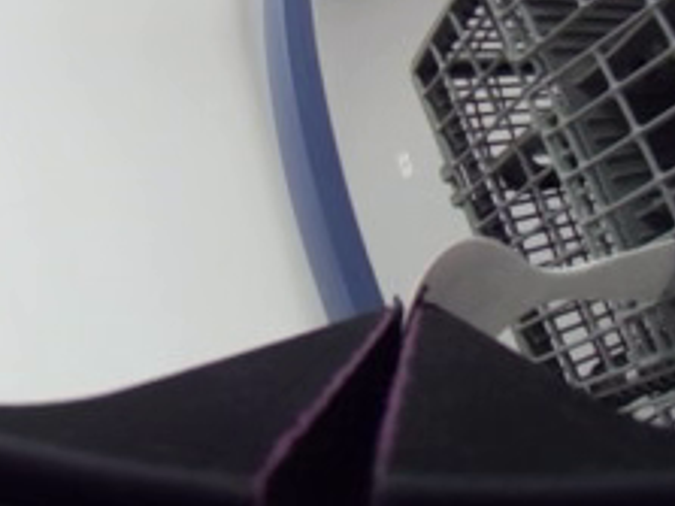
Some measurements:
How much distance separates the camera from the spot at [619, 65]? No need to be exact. approx. 19 cm
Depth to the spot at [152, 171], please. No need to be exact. approx. 75 cm
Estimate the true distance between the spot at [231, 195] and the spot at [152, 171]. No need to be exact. approx. 9 cm
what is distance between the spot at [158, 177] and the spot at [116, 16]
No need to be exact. approx. 21 cm
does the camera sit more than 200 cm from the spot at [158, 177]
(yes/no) no
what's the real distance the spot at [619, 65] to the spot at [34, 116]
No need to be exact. approx. 68 cm
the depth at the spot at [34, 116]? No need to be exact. approx. 71 cm
